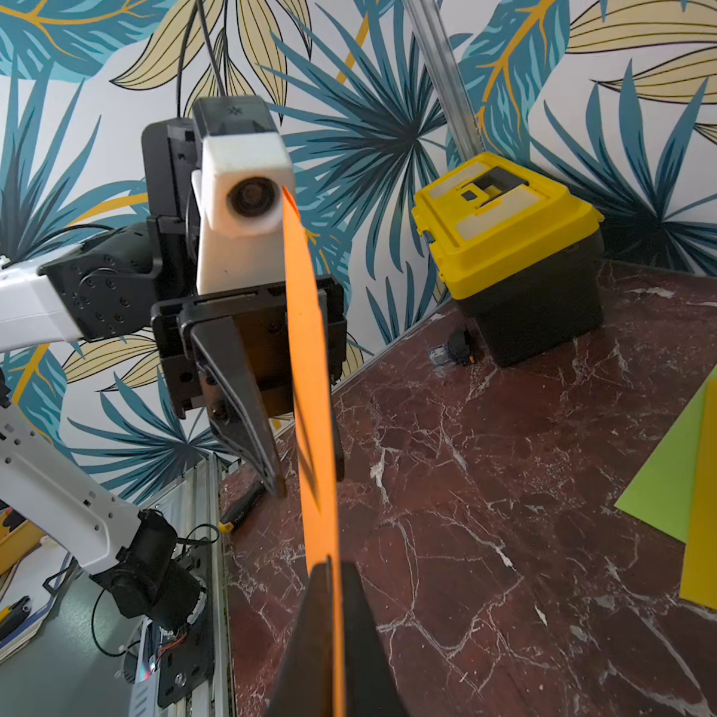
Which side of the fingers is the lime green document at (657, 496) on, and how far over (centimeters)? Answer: Taken left-right from the claw, the lime green document at (657, 496) is located 28.2 centimeters right.
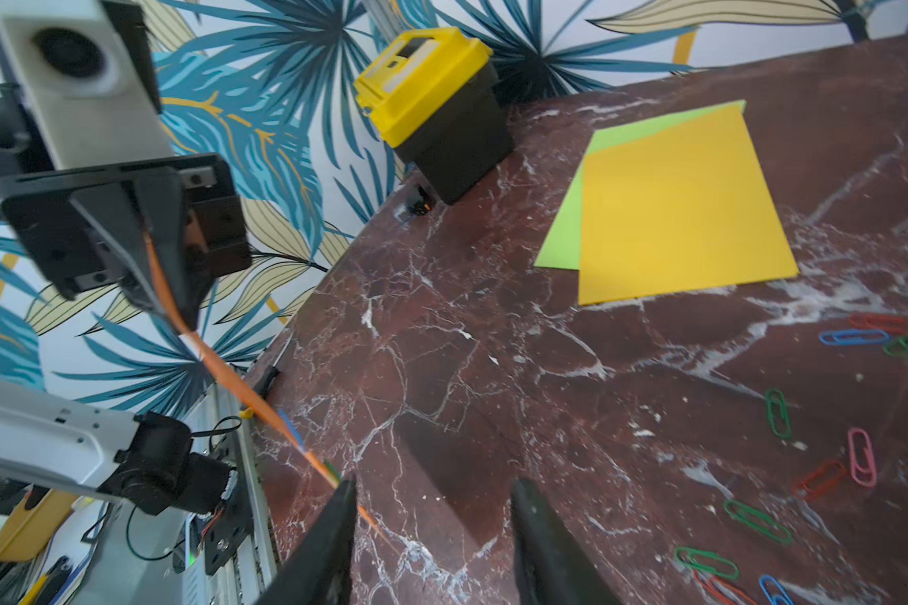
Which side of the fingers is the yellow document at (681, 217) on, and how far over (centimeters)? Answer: Taken left-right from the claw, the yellow document at (681, 217) is located 22.9 centimeters right.
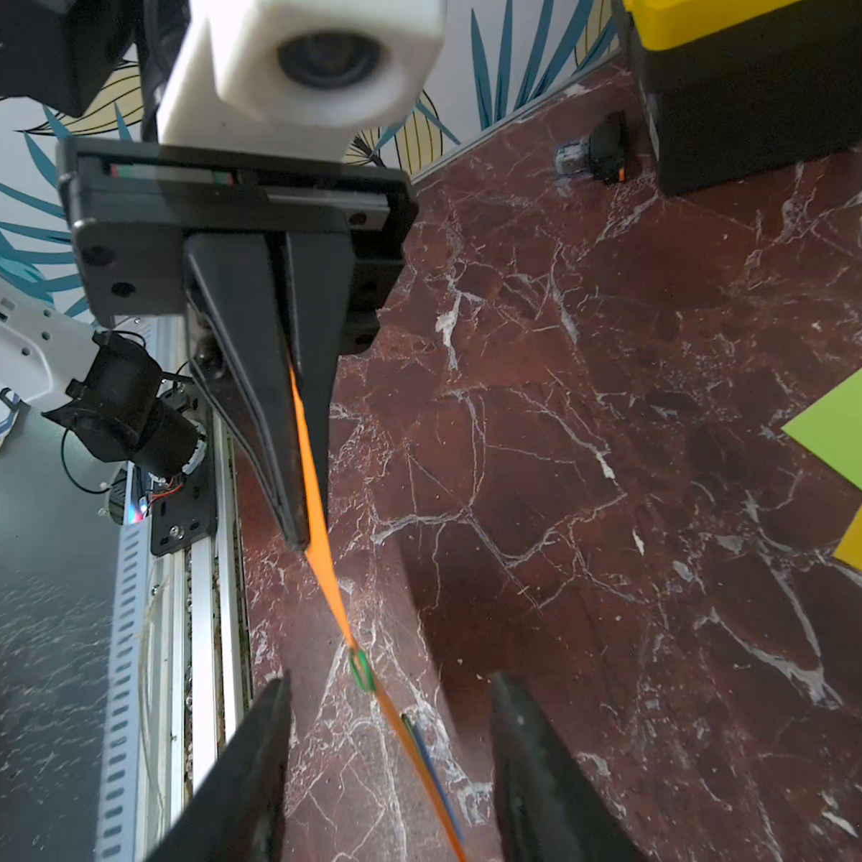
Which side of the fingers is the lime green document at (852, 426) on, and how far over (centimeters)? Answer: Taken left-right from the claw, the lime green document at (852, 426) is located 28.3 centimeters right.
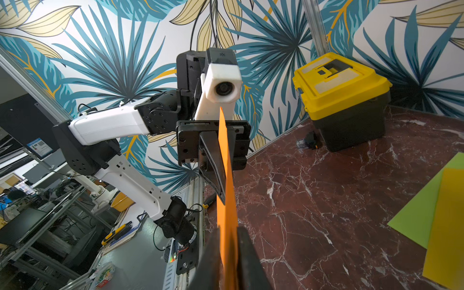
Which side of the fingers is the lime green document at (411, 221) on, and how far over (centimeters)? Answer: Taken left-right from the claw, the lime green document at (411, 221) is located 32.9 centimeters right.
